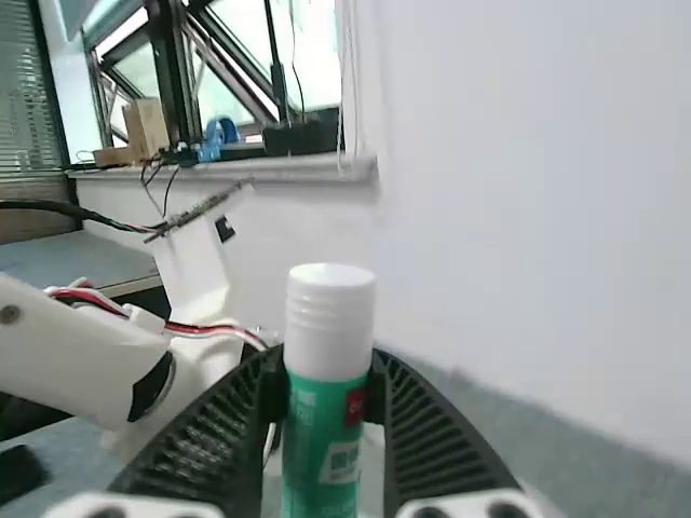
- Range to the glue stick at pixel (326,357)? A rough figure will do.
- 4 inches
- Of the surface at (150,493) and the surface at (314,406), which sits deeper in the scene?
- the surface at (314,406)
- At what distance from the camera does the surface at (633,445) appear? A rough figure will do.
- 17 inches
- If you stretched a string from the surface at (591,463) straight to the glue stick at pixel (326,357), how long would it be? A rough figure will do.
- 16 inches
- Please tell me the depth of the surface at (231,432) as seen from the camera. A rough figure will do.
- 4 inches
